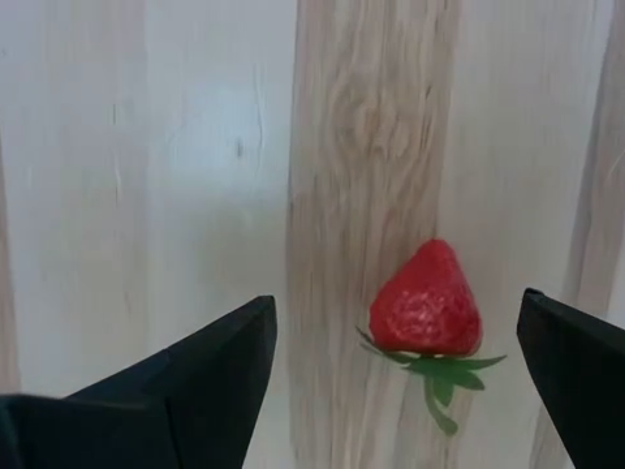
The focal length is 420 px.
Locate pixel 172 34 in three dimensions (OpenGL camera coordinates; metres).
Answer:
(-0.039, 0.056, -0.122)

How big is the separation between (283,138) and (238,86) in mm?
19

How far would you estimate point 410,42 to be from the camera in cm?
11.7

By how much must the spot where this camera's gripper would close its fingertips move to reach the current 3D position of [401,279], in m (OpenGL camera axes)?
(0.003, 0.008, -0.007)

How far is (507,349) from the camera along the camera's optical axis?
0.13 m

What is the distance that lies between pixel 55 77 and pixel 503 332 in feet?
0.51

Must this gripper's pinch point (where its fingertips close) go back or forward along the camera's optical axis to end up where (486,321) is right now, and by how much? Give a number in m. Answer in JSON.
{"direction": "forward", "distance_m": 0.024}

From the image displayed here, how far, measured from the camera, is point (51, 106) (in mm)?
130

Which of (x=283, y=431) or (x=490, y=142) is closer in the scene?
(x=490, y=142)

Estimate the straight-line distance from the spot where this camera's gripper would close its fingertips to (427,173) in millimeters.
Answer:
44

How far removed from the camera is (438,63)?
0.12 meters

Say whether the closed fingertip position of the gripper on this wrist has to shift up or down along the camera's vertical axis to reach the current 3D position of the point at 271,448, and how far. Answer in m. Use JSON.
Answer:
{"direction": "down", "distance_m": 0.054}

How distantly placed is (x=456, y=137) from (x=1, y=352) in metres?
0.16

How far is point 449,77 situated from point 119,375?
0.11m

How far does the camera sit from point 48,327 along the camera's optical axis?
0.14 m

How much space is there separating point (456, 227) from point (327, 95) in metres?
0.06

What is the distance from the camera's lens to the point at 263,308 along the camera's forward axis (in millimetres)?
98

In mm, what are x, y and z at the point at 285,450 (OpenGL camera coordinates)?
(-9, -75, -147)

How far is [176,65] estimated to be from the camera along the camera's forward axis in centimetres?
12.4

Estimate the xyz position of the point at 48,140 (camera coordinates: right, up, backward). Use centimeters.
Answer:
(-7.7, 2.8, -13.2)

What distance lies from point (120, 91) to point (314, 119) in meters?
0.06

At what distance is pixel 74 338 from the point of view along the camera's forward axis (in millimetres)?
144

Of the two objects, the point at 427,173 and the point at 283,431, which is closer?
the point at 427,173

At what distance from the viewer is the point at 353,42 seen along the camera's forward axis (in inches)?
4.66

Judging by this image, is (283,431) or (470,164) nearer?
(470,164)
